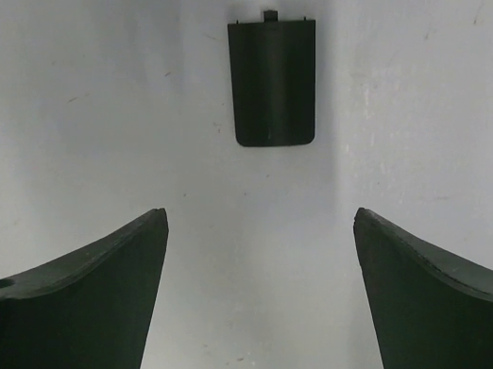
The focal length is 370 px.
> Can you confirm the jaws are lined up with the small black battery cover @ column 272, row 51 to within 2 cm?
no
